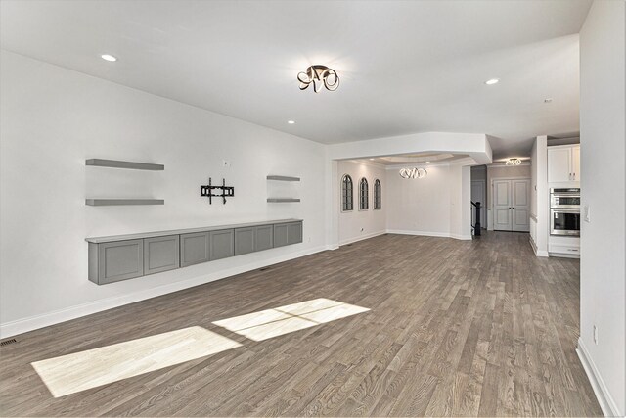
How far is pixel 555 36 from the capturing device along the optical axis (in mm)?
2602

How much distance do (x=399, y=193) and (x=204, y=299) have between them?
8.78m

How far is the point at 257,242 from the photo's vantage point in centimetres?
540

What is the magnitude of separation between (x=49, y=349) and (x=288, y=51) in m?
3.63

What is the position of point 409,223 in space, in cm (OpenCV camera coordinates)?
(361, 55, 1099)

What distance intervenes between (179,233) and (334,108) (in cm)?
299

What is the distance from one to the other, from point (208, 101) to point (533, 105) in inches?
194

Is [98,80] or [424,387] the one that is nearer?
[424,387]

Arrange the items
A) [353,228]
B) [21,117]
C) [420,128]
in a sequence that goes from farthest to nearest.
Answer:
[353,228], [420,128], [21,117]

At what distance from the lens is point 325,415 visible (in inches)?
73.6

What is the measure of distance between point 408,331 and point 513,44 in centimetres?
295

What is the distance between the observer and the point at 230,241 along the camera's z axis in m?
4.86

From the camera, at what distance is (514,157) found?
9.77 meters

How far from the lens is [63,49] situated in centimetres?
292

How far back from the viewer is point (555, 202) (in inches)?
252

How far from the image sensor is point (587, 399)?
1964 millimetres

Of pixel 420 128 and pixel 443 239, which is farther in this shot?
pixel 443 239

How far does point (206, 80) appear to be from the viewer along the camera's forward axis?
143 inches

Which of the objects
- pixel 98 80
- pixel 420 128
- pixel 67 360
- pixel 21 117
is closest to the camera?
pixel 67 360

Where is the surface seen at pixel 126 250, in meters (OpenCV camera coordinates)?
(-2.26, 0.50, 3.55)

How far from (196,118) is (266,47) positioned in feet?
7.76

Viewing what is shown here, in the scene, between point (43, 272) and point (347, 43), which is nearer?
point (347, 43)

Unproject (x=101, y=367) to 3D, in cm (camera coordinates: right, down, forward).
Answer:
(-176, 131, 243)
